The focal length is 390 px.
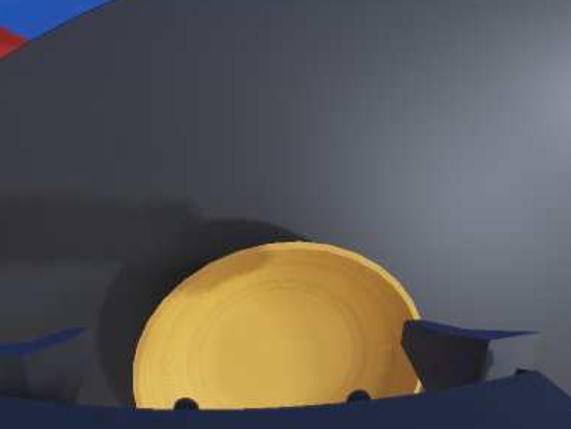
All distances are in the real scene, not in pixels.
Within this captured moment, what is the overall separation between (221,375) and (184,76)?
16.2 centimetres

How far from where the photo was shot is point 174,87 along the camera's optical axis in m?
0.18

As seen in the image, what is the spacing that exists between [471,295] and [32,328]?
0.27 meters

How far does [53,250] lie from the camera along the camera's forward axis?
0.597 feet

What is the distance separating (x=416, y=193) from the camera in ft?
0.69

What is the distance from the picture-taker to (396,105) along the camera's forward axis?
19.9 centimetres

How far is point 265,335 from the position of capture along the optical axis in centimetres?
20.4

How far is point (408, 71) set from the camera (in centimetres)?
19.8

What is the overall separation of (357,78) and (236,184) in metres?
0.08

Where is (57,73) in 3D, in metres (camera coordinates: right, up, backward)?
(-0.113, 0.077, -0.168)

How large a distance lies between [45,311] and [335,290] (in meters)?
0.16

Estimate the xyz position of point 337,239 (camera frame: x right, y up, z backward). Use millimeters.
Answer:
(27, -13, -206)

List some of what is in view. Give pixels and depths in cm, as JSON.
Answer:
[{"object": "bowl", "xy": [277, 332], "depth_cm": 20.5}]

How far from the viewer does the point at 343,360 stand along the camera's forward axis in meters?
0.21

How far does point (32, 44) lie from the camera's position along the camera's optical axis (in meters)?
0.16

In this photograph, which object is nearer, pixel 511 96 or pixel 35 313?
pixel 35 313
